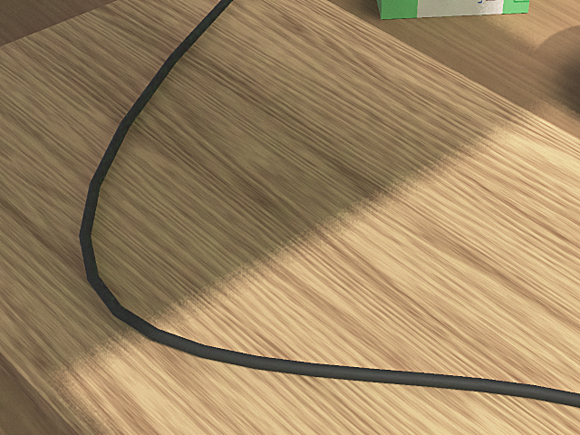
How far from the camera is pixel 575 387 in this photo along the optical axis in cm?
41.3

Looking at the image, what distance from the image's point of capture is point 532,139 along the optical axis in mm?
521

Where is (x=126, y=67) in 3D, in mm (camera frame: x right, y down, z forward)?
(-73, -67, 569)

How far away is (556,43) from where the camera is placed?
0.60 metres

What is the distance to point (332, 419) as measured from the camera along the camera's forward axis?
0.40 m

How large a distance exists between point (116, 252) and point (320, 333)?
0.09m

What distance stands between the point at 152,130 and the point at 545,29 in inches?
7.89

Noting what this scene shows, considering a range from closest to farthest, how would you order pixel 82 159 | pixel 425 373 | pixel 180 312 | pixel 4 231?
pixel 425 373 < pixel 180 312 < pixel 4 231 < pixel 82 159

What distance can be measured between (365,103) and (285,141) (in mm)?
44

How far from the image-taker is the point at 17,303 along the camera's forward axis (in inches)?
17.65

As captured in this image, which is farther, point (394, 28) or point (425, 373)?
point (394, 28)

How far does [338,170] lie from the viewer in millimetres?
506

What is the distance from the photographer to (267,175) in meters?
0.51

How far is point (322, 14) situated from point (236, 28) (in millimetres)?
42

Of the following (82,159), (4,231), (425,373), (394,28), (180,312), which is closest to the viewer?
(425,373)

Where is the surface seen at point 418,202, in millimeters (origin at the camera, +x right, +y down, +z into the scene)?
(49, -6, 490)

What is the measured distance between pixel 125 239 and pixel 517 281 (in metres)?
0.14

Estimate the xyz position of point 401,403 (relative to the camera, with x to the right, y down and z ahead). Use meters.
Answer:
(0.036, 0.059, 0.408)

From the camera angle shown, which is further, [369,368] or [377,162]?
[377,162]

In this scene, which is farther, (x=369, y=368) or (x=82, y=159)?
(x=82, y=159)

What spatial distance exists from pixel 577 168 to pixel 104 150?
7.44 inches

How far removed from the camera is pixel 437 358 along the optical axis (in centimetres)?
42.4

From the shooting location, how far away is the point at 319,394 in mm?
412
